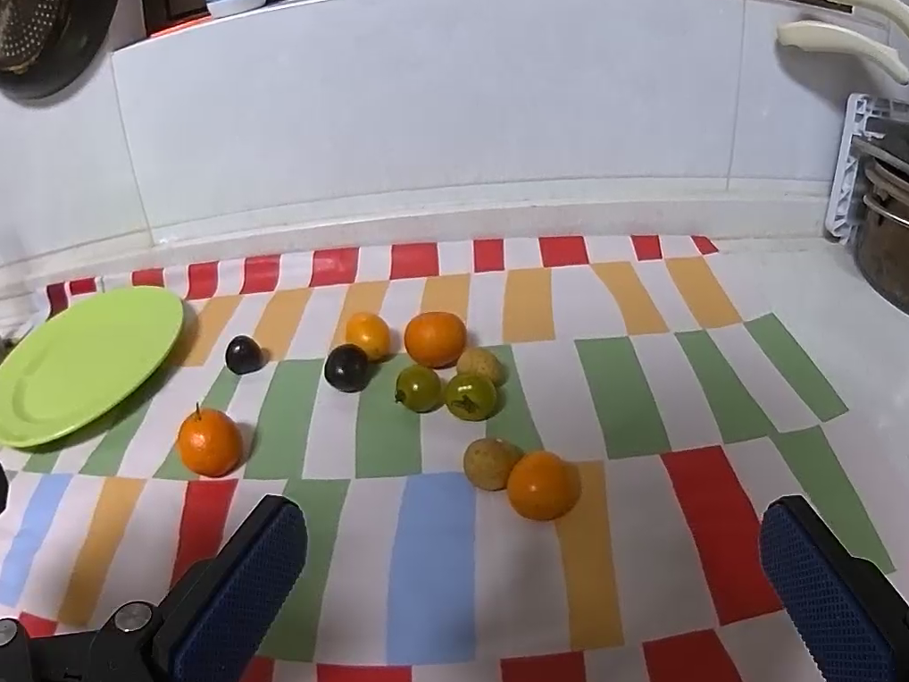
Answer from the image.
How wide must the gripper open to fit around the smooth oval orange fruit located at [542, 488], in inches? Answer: Roughly 1.4 inches
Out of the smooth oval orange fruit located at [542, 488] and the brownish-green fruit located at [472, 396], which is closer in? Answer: The smooth oval orange fruit
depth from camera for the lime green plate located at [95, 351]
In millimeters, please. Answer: Roughly 371 millimeters
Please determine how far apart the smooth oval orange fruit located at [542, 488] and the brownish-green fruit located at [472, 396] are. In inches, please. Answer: Roughly 3.1 inches
